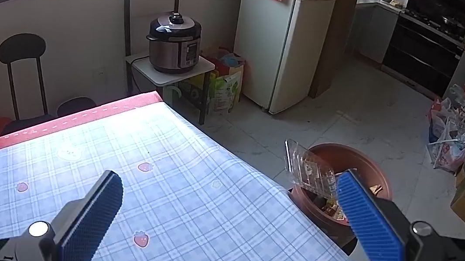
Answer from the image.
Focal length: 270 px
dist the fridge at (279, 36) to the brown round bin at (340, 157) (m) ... 1.118
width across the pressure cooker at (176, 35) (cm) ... 26.7
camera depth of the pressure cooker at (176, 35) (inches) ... 50.0
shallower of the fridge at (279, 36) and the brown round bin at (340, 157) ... brown round bin
